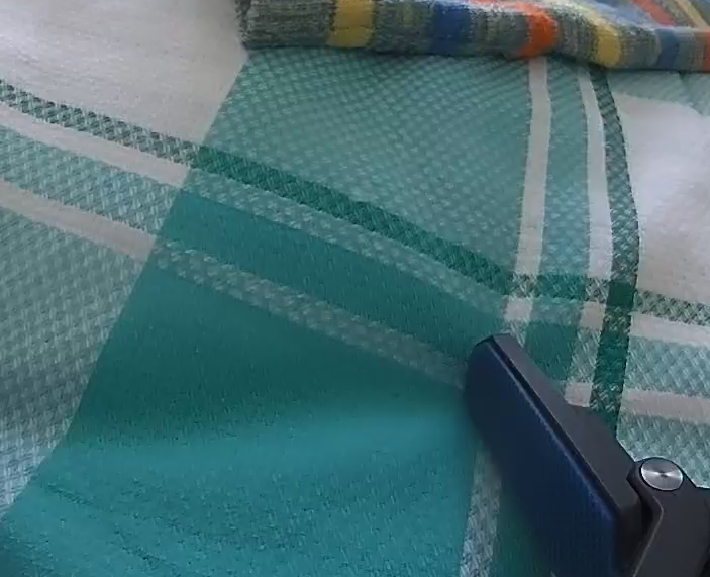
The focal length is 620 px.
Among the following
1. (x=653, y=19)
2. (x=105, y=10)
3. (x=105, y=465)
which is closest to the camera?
(x=105, y=465)

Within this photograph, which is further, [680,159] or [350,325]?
[680,159]

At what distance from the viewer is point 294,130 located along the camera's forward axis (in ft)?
0.391

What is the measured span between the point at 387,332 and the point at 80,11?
101 millimetres

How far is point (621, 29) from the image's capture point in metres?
0.163

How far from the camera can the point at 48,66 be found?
0.375 feet

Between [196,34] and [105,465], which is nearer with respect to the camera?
[105,465]

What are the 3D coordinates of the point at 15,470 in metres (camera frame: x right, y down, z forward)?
(-0.047, 0.029, 0.079)

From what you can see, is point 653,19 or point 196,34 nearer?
point 196,34

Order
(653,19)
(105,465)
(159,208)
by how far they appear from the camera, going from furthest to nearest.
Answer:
(653,19) > (159,208) > (105,465)

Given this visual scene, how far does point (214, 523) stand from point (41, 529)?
24mm

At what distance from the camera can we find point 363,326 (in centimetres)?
10.3

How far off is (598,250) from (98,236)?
0.095 metres

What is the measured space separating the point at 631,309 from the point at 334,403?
6.2 cm

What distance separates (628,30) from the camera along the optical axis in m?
0.164

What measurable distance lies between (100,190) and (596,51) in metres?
0.138

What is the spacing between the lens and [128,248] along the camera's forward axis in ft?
0.327

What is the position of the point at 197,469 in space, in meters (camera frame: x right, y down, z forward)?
(-0.021, 0.027, 0.086)

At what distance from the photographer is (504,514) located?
9.5cm

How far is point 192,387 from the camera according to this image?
92 mm

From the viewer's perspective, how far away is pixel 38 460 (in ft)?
0.264

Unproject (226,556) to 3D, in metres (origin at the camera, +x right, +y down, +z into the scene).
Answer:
(-0.016, 0.038, 0.080)

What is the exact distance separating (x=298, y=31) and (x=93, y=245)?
6.7cm
